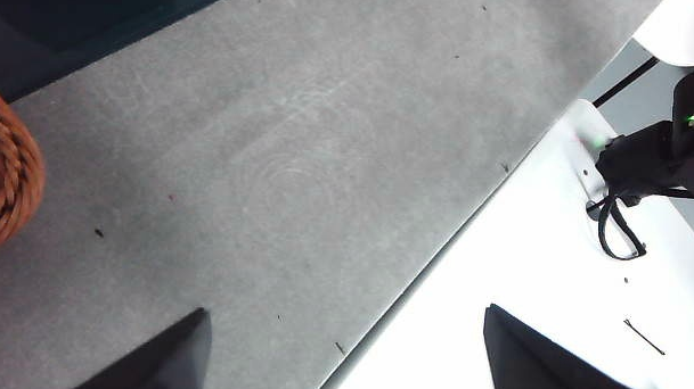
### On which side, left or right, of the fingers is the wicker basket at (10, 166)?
Hmm, left.

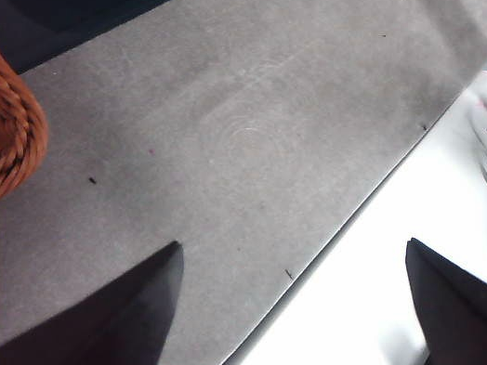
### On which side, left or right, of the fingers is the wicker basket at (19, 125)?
Hmm, left.

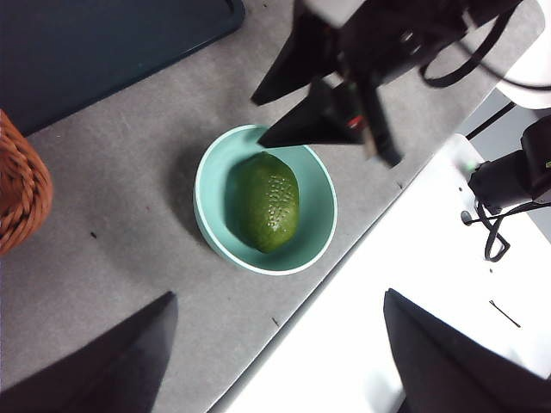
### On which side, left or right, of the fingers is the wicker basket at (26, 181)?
Hmm, left.

